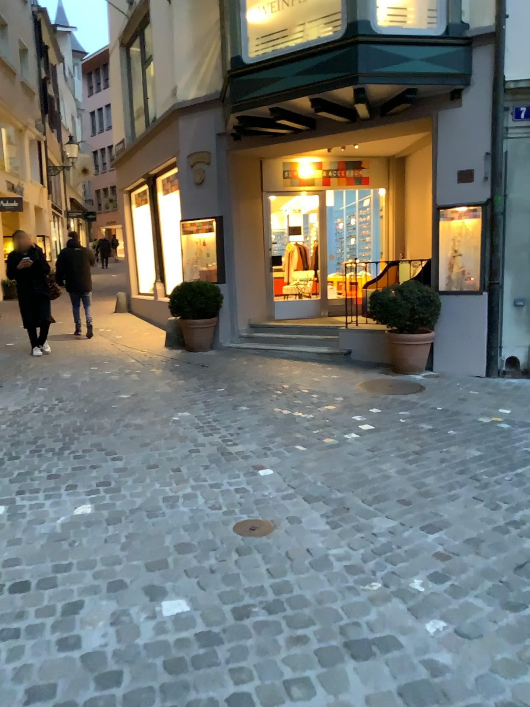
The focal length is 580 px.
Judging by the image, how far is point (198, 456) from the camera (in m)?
3.94

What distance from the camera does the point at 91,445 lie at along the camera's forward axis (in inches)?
164

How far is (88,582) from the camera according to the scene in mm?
2365

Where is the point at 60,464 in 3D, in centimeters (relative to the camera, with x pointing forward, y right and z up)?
(377, -132, -77)

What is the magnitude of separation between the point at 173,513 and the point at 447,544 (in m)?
1.37

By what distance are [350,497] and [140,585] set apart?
1340 mm

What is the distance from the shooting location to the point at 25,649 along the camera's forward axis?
1962 mm

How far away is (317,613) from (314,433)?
2.29 m

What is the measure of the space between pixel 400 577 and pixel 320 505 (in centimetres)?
79

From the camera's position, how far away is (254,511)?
3070mm

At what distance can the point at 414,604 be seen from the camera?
2.21m

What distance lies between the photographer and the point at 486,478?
138 inches

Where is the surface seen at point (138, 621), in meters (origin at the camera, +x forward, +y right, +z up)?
(2.12, -0.46, -1.01)

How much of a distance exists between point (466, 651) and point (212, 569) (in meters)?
1.05

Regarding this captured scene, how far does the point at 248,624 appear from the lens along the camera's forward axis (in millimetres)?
2105

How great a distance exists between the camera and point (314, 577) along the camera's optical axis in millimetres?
2420

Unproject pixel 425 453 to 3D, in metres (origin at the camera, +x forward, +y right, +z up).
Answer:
(3.97, 1.11, -0.73)
